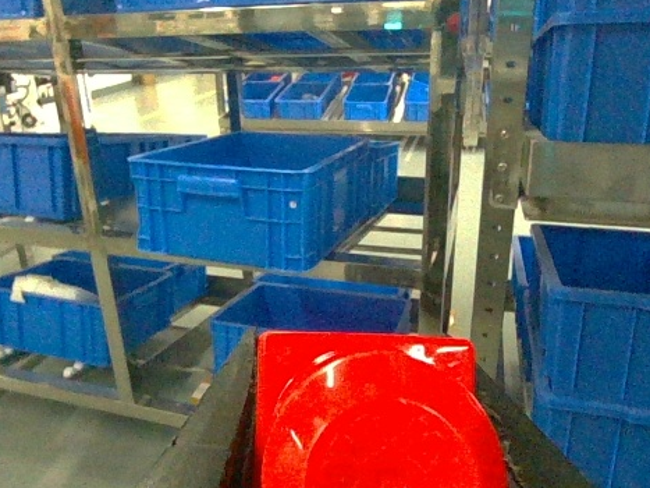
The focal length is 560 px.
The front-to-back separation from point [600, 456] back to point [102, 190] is 20cm.
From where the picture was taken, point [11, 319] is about 144cm away.
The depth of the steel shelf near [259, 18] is 83cm.
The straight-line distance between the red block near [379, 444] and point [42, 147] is 126cm.
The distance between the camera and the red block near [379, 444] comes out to 7cm.
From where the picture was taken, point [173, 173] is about 89cm away.
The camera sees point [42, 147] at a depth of 115cm.
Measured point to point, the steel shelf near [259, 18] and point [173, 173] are 28cm apart.
